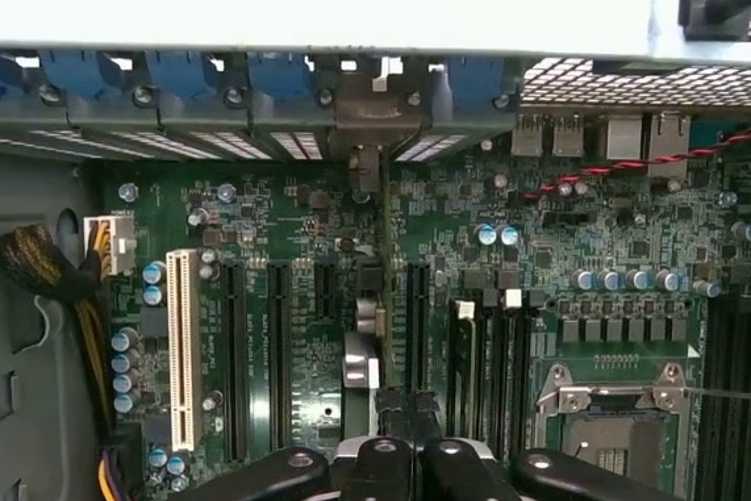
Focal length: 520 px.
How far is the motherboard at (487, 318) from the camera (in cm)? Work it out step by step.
Real size ≈ 28.3 cm
Edges: (110, 318), (723, 319)
Apparent size = √((723 − 110)² + (319 − 318)²) = 613 px
Depth = focal length × real size / apparent size = 520 × 28.3 / 613 = 24.0 cm
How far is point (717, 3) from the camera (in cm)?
8.0
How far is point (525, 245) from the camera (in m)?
0.237
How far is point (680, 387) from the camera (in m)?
0.245
